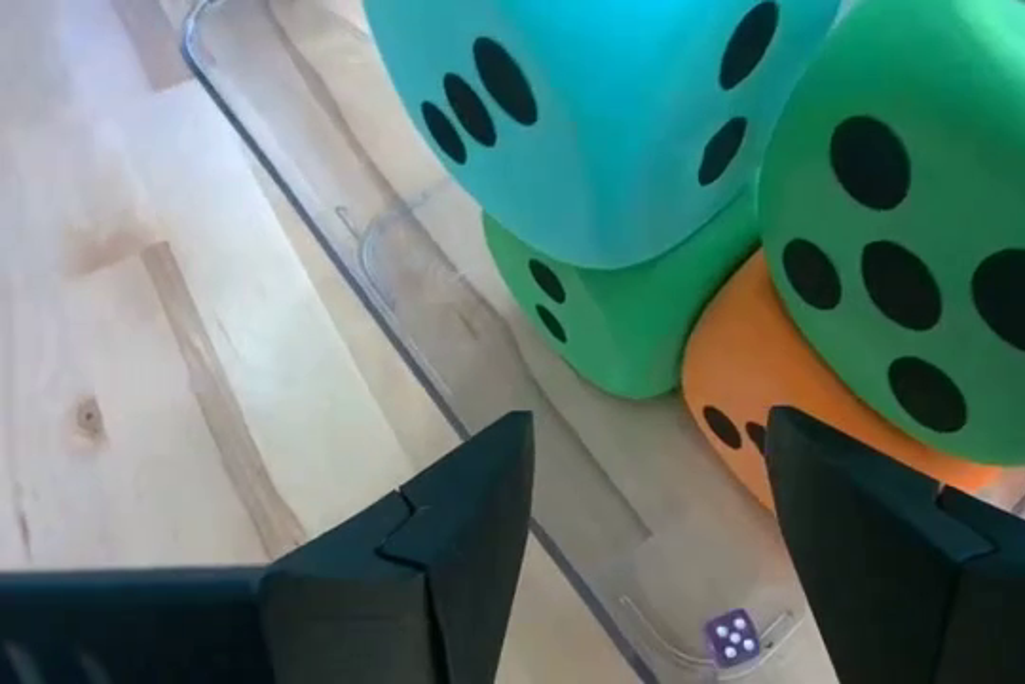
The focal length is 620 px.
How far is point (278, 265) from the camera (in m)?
0.263
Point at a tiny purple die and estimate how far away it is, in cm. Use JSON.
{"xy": [731, 635], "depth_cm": 19.6}
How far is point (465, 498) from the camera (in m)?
0.073
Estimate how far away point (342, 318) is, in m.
0.251
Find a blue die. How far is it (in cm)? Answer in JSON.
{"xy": [596, 105], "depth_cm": 10.5}
